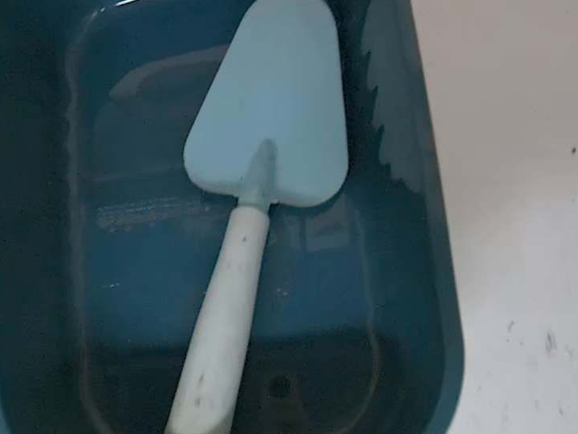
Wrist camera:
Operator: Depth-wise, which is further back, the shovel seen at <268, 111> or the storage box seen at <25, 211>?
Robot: shovel
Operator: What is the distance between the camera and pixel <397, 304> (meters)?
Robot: 0.242
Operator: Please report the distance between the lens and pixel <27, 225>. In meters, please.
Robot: 0.218
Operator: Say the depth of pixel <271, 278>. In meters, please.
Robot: 0.254
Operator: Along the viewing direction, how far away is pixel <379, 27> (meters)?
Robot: 0.242
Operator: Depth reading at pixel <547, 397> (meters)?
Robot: 0.246
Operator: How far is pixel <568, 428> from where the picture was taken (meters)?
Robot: 0.243
